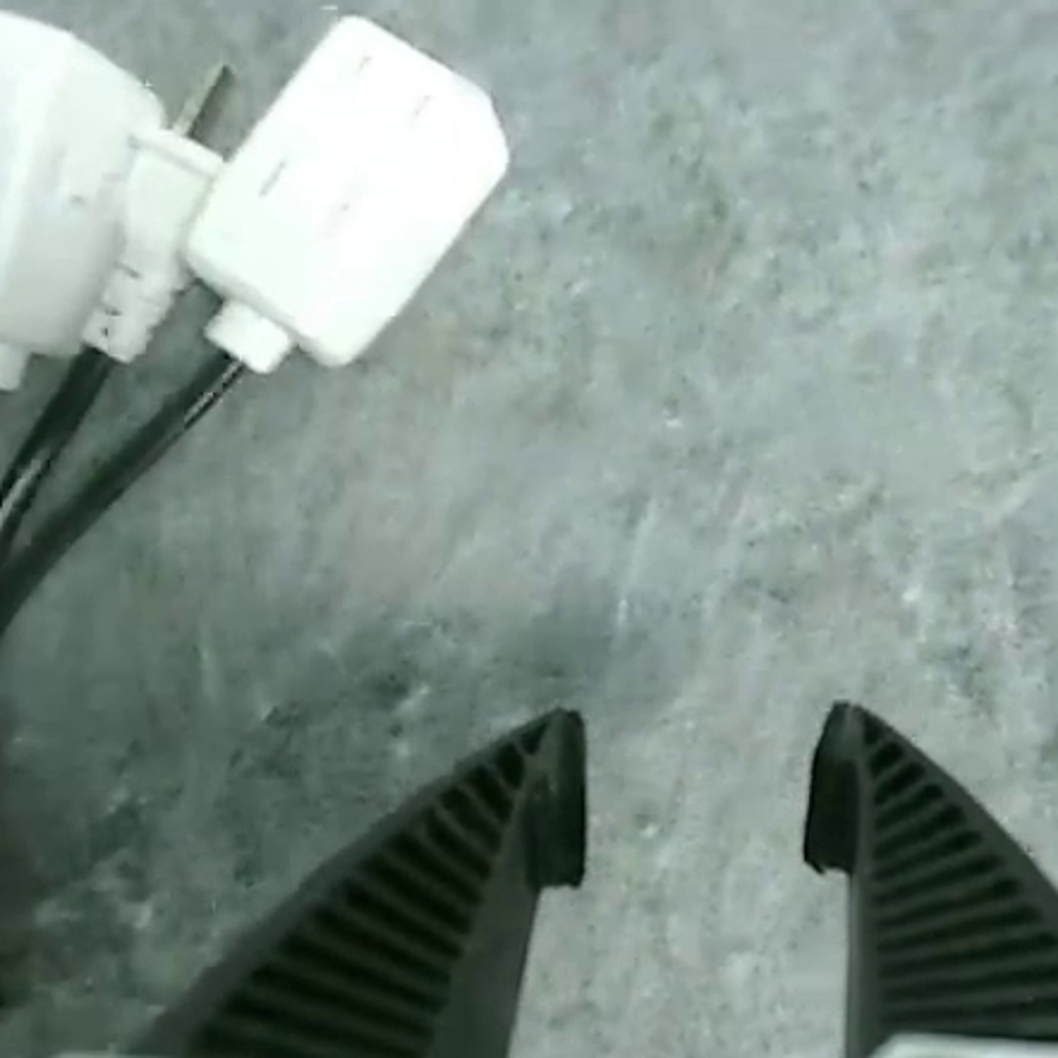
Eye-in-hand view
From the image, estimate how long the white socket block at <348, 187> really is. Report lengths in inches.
1.9 in
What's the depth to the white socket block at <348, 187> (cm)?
16.5 cm
